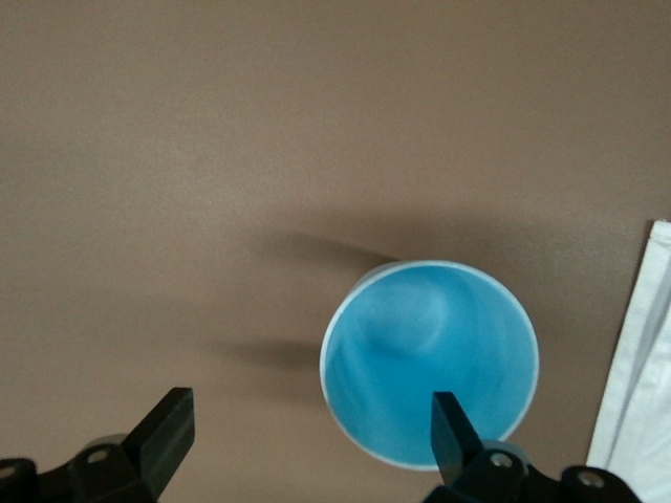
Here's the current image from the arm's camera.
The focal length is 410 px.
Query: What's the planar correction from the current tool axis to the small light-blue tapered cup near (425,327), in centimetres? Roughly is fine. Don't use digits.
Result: right: six centimetres and up: two centimetres
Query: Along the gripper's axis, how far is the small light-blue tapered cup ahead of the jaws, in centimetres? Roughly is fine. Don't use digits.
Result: six centimetres
